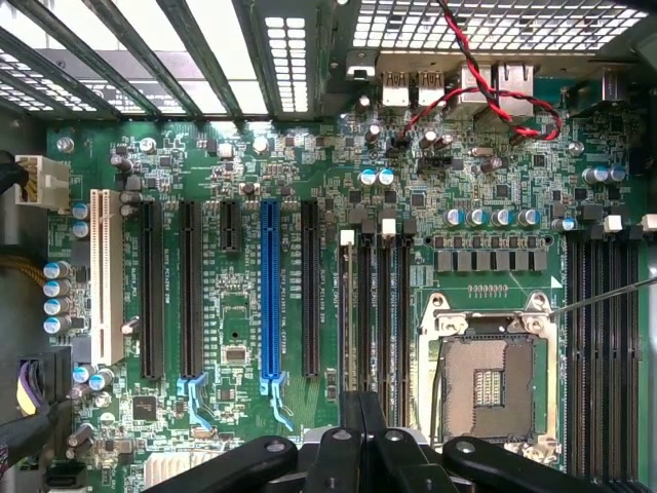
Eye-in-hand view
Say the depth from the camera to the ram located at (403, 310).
0.211 metres
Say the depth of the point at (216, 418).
0.212 metres
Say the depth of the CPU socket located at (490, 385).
0.218 metres
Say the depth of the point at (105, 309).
0.195 metres
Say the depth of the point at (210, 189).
0.212 metres
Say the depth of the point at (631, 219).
0.221 metres
